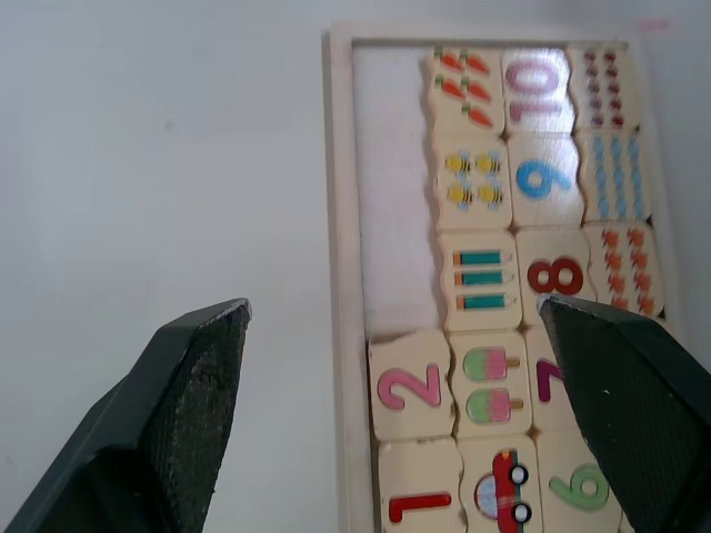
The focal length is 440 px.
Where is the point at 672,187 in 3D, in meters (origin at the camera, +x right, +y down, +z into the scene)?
(0.126, -0.031, 0.174)

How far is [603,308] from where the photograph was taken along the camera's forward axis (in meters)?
0.086

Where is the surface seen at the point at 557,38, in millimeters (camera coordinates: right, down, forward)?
(81, -93, 178)

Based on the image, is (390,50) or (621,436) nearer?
(621,436)

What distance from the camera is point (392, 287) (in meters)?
0.155

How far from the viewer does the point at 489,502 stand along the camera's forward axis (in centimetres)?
14.6

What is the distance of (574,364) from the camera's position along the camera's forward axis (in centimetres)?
8.8

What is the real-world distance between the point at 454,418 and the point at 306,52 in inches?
5.68

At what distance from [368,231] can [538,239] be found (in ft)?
0.206

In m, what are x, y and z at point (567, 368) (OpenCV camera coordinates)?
(0.044, 0.022, 0.092)

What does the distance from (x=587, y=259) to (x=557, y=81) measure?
71 mm

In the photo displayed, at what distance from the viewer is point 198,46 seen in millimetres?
162

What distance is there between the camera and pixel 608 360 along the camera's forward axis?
77 mm

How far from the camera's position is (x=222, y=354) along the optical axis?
0.084m

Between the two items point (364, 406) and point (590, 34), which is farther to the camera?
point (590, 34)

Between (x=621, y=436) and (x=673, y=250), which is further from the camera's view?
(x=673, y=250)

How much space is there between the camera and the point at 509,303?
0.513 feet

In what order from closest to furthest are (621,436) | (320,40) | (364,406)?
(621,436) → (364,406) → (320,40)

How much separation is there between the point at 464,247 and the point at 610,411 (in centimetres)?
8.7

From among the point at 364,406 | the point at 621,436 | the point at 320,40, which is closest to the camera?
the point at 621,436

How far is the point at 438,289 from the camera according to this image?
0.156 meters

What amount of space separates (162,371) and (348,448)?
0.312 ft
